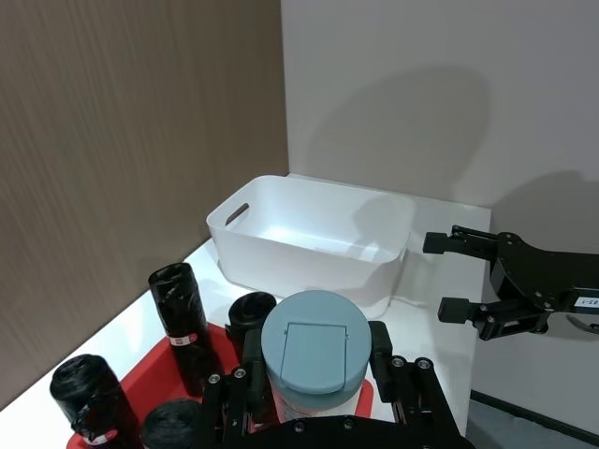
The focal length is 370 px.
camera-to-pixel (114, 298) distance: 21.7 inches
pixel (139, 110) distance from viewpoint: 20.5 inches
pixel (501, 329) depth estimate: 9.6 inches
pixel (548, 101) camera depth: 25.3 inches
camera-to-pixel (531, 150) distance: 27.1 inches
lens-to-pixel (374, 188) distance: 34.7 inches
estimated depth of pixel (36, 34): 15.2 inches
